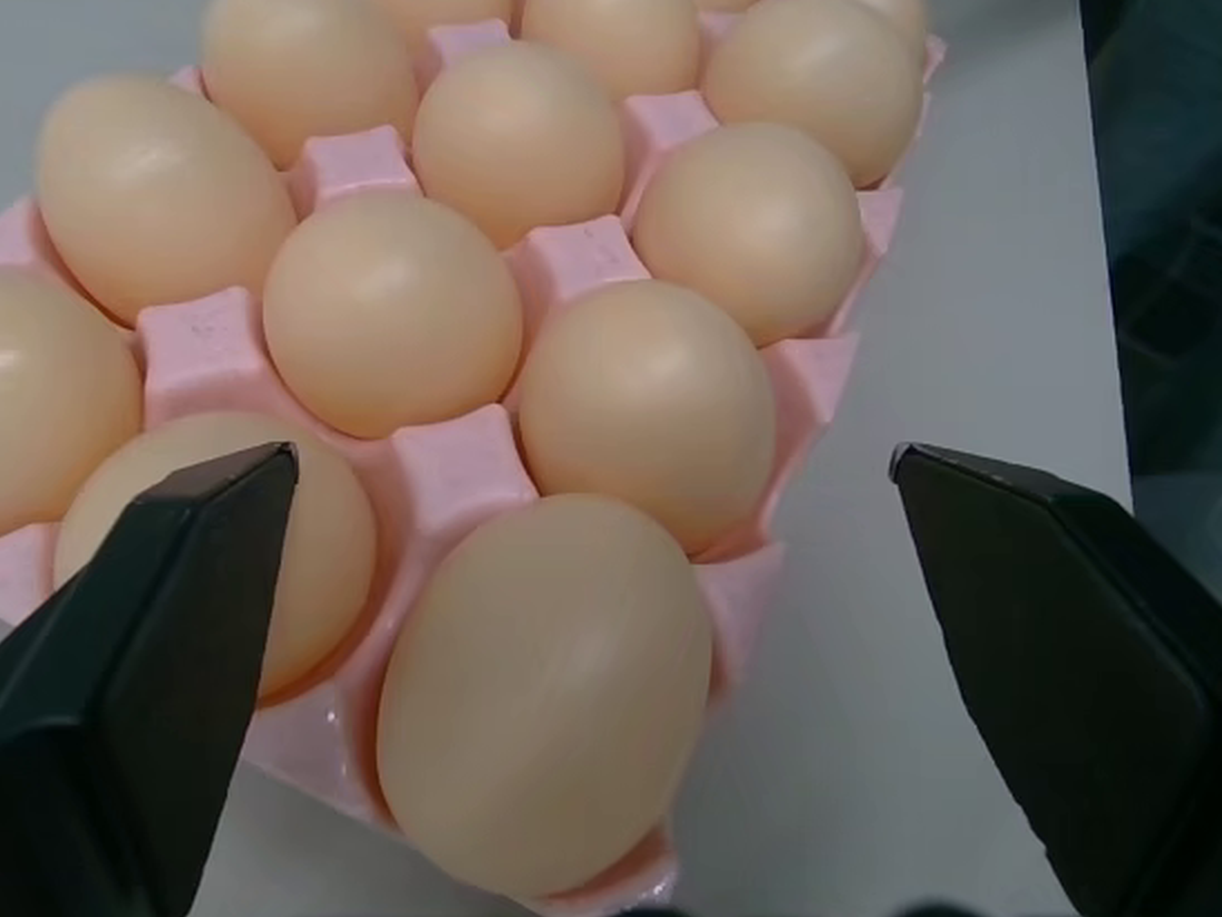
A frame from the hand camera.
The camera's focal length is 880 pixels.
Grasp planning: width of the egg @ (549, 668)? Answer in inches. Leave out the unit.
1.4

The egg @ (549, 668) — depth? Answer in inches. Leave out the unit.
3.7

